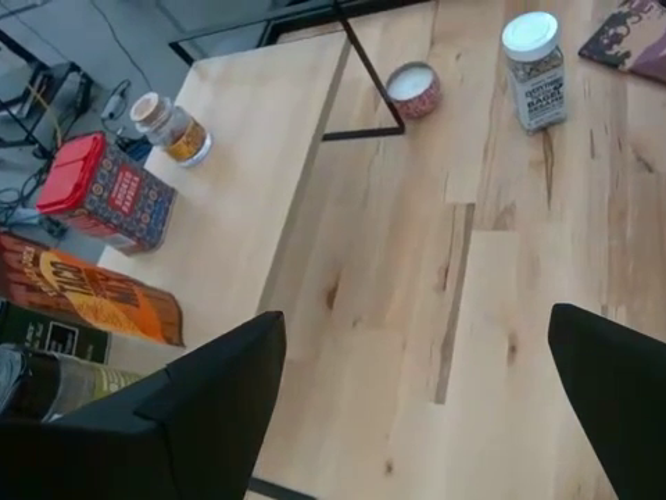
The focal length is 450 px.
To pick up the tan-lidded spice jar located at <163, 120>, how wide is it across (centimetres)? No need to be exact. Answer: It measures about 4cm.
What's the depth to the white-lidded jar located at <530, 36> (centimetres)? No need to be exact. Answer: Roughly 37cm.
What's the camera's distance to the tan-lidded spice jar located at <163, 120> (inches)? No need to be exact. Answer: 15in from the camera.
